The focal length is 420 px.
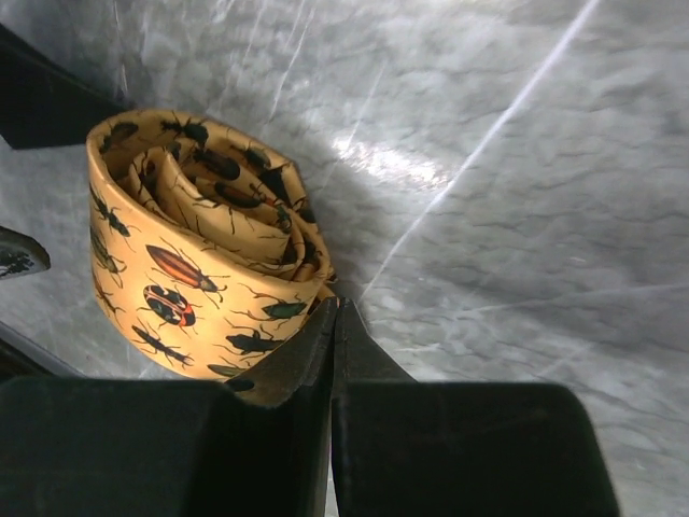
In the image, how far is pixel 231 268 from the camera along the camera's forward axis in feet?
0.458

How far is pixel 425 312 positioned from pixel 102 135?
0.467 ft

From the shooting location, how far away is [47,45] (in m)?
0.216

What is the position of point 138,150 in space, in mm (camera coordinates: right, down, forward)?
(-86, -43, 169)

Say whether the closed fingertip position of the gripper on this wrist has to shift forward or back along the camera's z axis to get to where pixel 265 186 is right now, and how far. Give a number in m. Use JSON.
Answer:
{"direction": "forward", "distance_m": 0.027}

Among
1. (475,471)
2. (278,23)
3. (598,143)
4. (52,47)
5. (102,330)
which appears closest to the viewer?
(475,471)

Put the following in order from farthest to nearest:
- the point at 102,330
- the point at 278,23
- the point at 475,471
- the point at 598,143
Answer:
the point at 102,330 → the point at 278,23 → the point at 598,143 → the point at 475,471

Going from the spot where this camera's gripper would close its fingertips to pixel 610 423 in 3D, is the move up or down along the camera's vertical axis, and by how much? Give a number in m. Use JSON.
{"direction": "down", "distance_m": 0.045}

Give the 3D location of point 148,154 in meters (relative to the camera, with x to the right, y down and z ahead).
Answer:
(-0.077, -0.038, 0.159)

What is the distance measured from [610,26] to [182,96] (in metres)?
0.165

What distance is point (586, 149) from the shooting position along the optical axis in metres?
0.126

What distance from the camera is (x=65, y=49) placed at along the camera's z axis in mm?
211

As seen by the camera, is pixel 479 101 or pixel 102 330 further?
pixel 102 330

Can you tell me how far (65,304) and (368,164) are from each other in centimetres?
29.9

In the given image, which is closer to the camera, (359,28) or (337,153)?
(359,28)

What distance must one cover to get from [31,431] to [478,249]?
0.143m

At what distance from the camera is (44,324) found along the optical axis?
0.369m

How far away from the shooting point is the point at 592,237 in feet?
0.443

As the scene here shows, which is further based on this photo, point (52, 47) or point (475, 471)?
point (52, 47)

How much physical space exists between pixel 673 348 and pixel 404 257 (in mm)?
96

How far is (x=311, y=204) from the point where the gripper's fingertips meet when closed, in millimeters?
53

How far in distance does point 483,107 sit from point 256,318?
103mm

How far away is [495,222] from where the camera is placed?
14.8 cm

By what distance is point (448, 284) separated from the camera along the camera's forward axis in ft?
0.546

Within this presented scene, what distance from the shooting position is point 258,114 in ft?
0.571

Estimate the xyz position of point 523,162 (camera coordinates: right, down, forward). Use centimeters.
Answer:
(5.5, -3.0, 13.5)

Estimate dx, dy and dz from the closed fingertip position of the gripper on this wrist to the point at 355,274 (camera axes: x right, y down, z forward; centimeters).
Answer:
(0.7, -1.1, 3.6)
